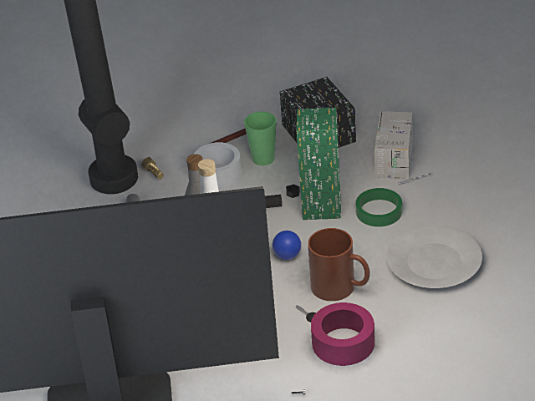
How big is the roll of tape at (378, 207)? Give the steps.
Physical size ≈ 8.9 cm
Opposite edges: (356, 207), (401, 207)
Size in pixels = 401 − 356 = 45 px
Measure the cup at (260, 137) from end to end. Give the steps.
Physical size ≈ 11.2 cm
Opposite edges: (260, 111), (260, 164)
Size in pixels = 164 − 111 = 53 px
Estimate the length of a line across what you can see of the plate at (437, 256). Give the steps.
Physical size ≈ 17.9 cm
Opposite edges: (387, 256), (481, 256)
Size in pixels = 481 − 387 = 94 px
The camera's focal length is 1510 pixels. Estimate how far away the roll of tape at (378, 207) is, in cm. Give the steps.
Distance from the camera = focal length × physical size ÷ size in pixels = 1510 × 8.9 ÷ 45 = 298.6 cm
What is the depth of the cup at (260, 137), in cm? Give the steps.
Distance from the camera = focal length × physical size ÷ size in pixels = 1510 × 11.2 ÷ 53 = 319.1 cm
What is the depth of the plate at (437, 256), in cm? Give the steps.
Distance from the camera = focal length × physical size ÷ size in pixels = 1510 × 17.9 ÷ 94 = 287.5 cm
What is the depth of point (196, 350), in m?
2.561
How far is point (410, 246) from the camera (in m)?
2.918
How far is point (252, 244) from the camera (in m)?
2.426
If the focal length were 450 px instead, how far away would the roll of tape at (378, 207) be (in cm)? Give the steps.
Distance from the camera = focal length × physical size ÷ size in pixels = 450 × 8.9 ÷ 45 = 89.0 cm
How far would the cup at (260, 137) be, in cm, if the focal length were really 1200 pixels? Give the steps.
Distance from the camera = focal length × physical size ÷ size in pixels = 1200 × 11.2 ÷ 53 = 253.6 cm
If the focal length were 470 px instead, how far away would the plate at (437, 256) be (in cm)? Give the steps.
Distance from the camera = focal length × physical size ÷ size in pixels = 470 × 17.9 ÷ 94 = 89.5 cm
